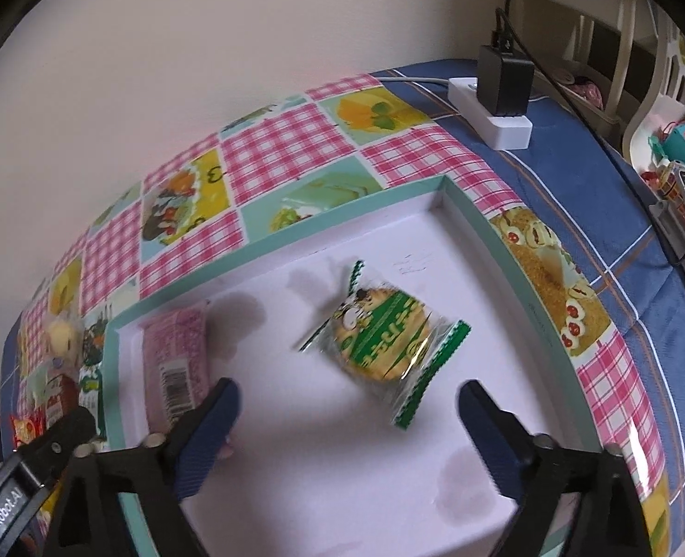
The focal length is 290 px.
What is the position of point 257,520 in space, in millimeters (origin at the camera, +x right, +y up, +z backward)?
(-51, -140, -118)

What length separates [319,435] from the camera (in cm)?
13.9

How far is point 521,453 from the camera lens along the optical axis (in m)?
0.06

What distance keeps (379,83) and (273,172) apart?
0.650 feet

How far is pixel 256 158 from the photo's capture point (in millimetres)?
270

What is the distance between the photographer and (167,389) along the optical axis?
0.432 ft

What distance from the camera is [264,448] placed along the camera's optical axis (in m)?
0.14

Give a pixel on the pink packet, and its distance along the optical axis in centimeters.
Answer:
(176, 363), 13.9 centimeters

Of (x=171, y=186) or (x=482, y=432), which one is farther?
(x=171, y=186)

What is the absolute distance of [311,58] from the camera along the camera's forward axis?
295mm

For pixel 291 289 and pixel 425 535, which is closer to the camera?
pixel 425 535

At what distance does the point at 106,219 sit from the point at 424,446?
449 millimetres

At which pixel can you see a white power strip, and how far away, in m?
(501, 132), 0.207 m

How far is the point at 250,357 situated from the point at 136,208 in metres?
0.27

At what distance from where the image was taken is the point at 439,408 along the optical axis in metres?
0.13

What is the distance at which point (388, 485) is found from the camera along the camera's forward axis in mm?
119

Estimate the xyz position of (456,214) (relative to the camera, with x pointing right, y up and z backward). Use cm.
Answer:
(7.6, 4.4, -17.9)

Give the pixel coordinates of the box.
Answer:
(534, 298)

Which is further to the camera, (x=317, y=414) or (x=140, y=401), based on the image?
(x=140, y=401)

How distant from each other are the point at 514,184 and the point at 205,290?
25.7 cm

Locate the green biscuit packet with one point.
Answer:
(383, 339)
